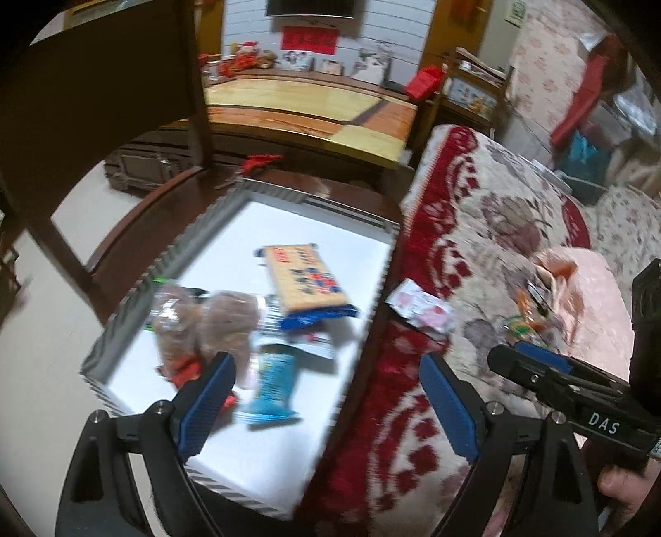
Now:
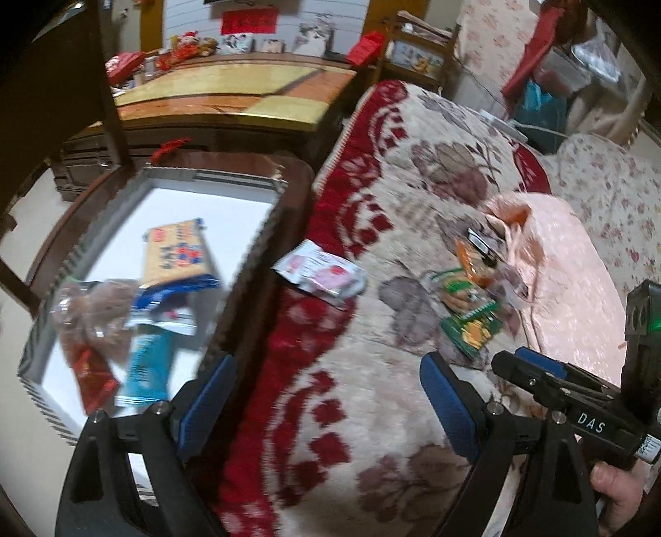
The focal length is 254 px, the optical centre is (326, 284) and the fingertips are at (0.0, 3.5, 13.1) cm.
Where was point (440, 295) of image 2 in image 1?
[506, 337]
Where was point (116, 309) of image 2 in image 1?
[236, 324]
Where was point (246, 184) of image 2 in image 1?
[357, 218]
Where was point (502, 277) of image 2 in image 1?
[552, 325]
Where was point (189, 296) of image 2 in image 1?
[328, 322]
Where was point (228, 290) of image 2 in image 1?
[368, 321]
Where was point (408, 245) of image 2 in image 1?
[483, 292]
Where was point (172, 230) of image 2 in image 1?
[292, 252]
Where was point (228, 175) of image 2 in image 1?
[337, 205]
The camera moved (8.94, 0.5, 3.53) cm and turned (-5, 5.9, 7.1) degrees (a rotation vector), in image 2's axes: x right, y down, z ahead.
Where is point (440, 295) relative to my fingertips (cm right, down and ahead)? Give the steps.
Match in image 1: (506, 337)
Lens distortion: too large to triangulate
Depth ≈ 27.2 cm
Right of the camera ≈ 13.1 cm
Down from the camera ≈ 1.2 cm
Offset = (right, down, depth) − fingertips = (13.1, 1.2, 27.2) − (0.0, 3.5, 13.1) = (13.1, -2.3, 14.1) cm
Would closing now pinch that exact spot? no
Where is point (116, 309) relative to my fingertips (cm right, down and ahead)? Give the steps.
Match in image 1: (236, 324)
Lens distortion: too large to triangulate
Depth ≈ 16.3 cm
Right of the camera ≈ -18.2 cm
Down from the camera ≈ 2.1 cm
Offset = (right, down, depth) − fingertips = (-18.2, 2.1, 16.3) − (0.0, 3.5, 13.1) = (-18.2, -1.4, 3.2) cm
Would closing now pinch that exact spot? no
